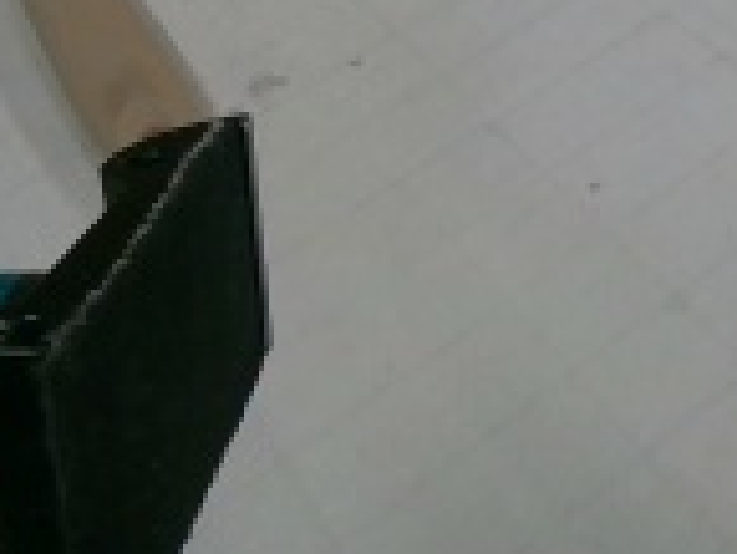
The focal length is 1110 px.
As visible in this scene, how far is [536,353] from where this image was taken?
19.3cm

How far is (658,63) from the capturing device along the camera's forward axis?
226 millimetres

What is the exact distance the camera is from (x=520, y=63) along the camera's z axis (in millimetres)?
236

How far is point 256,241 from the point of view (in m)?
0.114

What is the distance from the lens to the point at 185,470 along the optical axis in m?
0.090

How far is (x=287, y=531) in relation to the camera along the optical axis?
0.613 feet

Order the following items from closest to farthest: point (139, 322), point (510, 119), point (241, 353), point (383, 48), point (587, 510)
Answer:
point (139, 322) < point (241, 353) < point (587, 510) < point (510, 119) < point (383, 48)

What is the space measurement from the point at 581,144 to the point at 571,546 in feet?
0.271

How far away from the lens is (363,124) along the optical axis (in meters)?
0.238

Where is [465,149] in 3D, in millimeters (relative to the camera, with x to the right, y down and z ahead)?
(20, -26, 226)

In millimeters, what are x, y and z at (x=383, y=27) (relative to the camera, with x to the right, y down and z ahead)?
(4, -58, 256)

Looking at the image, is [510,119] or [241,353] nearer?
[241,353]

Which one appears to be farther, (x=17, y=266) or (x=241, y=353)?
(x=17, y=266)

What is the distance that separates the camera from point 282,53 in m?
0.259

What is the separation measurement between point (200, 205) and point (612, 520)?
0.334 feet

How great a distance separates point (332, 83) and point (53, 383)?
183 millimetres

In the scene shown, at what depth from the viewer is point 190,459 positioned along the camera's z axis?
0.301 feet

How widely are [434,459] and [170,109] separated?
97 mm

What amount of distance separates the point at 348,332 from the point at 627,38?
9.0cm

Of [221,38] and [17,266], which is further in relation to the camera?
[221,38]

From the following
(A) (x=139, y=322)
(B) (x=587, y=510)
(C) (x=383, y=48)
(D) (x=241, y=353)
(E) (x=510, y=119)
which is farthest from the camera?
(C) (x=383, y=48)

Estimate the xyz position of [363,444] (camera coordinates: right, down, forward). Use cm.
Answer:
(0.0, 2.8, 19.2)

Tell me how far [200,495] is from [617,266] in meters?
0.122
